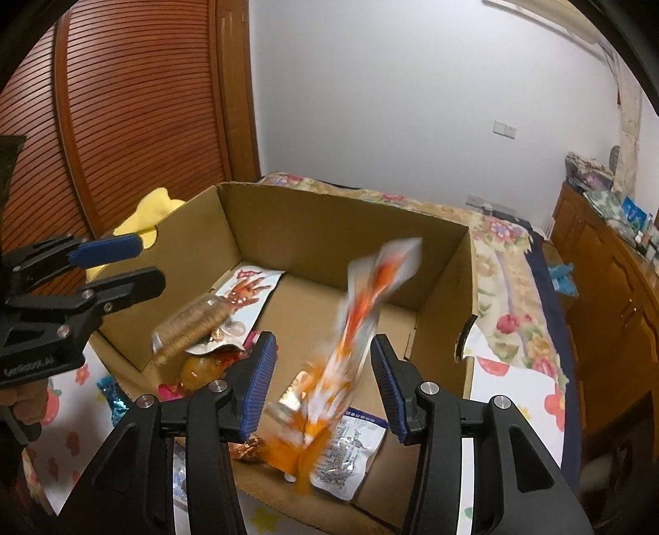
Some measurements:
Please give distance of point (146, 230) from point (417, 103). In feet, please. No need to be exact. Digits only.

6

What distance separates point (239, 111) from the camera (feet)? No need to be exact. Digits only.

5

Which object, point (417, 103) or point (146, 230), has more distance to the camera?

point (417, 103)

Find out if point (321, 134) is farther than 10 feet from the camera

No

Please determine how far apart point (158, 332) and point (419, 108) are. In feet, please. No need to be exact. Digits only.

6

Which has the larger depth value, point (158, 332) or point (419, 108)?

point (419, 108)

